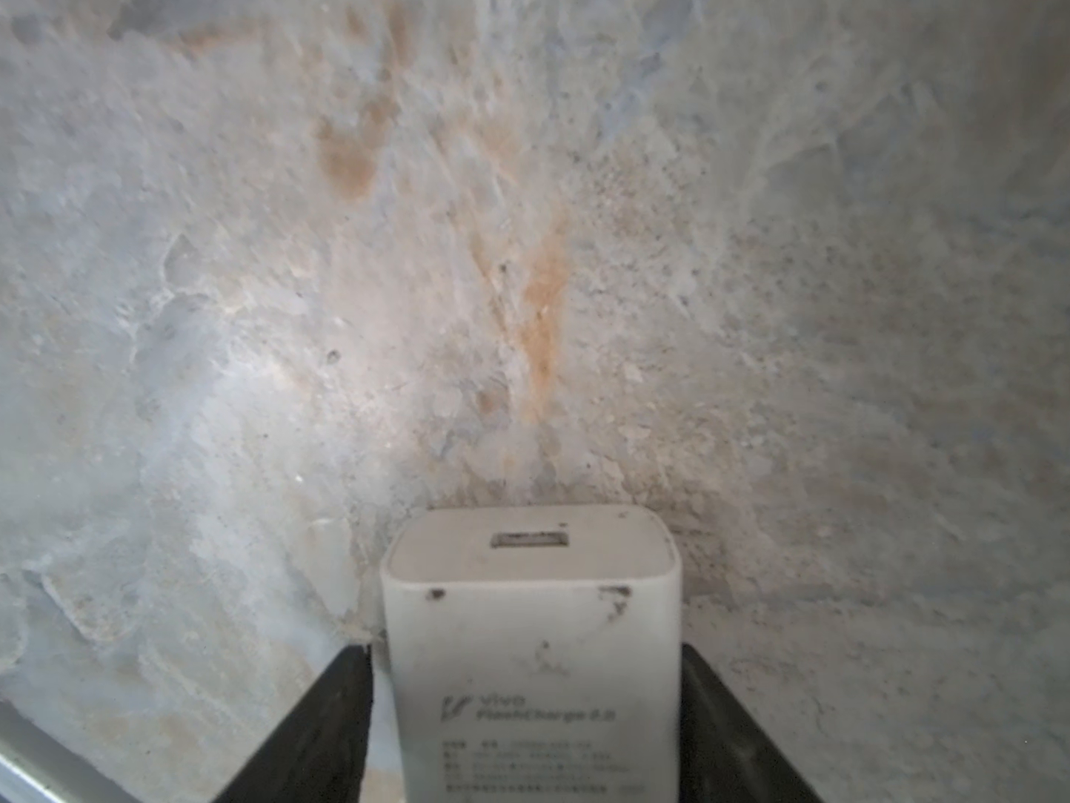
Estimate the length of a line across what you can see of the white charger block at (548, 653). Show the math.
Real span ≈ 4.4 cm
Opposite edges: (388, 653), (680, 653)
Span in the image = 680 - 388 = 292 px
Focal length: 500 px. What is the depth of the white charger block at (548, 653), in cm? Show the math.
Distance = focal length * real span / span in the image = 500 * 4.4 / 292 = 7.5 cm
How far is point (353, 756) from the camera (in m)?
0.084
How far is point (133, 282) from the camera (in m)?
0.095
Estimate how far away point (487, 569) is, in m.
0.076
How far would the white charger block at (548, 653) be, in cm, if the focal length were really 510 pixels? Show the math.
Distance = focal length * real span / span in the image = 510 * 4.4 / 292 = 7.7 cm
